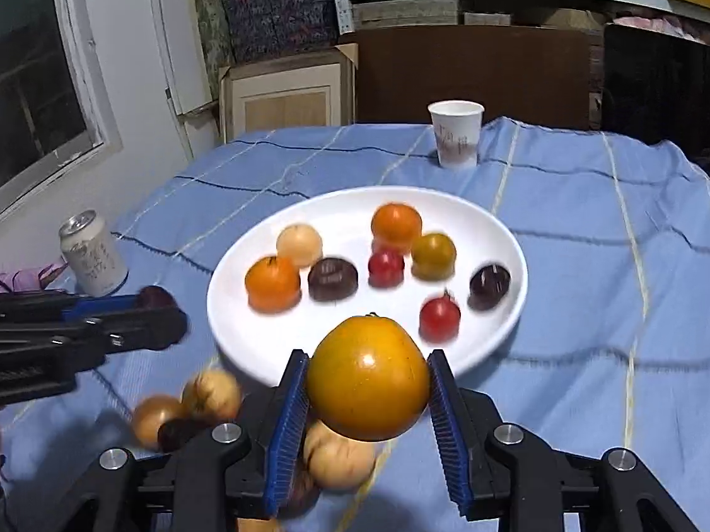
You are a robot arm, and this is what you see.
The width across the yellow-orange fruit at pixel column 369, row 379 works out to 3.7 centimeters.
A string stretched from the yellow-orange fruit at pixel column 369, row 379 to the drink can at pixel column 93, row 254 would measure 39.1 centimeters.
Of the yellow-orange fruit at pixel column 369, row 379 and the drink can at pixel column 93, row 254, the more remote from the camera is the drink can.
